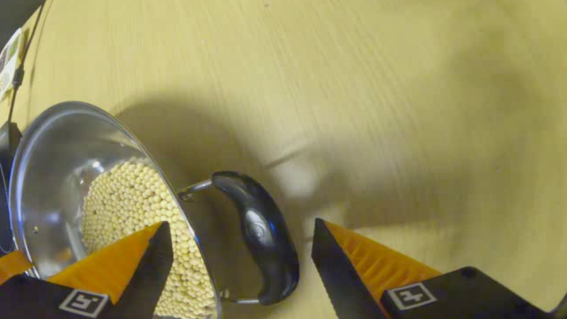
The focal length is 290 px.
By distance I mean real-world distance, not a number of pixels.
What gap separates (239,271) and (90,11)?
1.335 feet

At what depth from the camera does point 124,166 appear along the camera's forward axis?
0.233 metres

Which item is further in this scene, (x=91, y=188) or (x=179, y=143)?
(x=91, y=188)

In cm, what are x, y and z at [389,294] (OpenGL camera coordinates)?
(3.6, -5.1, -7.9)

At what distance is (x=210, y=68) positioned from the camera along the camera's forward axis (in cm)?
20.9

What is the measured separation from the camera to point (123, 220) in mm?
235

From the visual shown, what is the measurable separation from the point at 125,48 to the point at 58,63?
0.167 metres

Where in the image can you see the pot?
(60,171)

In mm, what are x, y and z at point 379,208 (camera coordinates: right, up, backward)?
(61, -36, -170)

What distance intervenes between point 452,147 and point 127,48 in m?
0.311

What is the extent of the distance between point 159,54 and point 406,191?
242mm

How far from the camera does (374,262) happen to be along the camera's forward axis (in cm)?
11.0

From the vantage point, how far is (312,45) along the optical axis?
183 mm

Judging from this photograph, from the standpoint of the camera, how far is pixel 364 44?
171 mm

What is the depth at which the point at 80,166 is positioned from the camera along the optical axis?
235mm

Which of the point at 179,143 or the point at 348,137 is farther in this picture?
the point at 179,143

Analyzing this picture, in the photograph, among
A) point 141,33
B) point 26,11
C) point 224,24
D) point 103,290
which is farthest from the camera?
point 26,11

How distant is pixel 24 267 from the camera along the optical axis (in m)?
0.190
